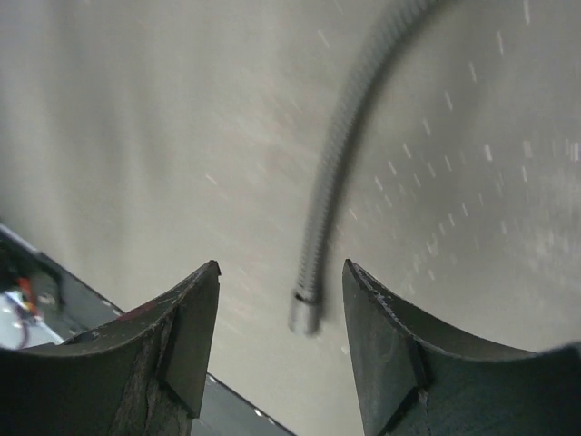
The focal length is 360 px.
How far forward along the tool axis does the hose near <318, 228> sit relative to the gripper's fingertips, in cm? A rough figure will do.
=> 6 centimeters
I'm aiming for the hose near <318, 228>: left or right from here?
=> Right
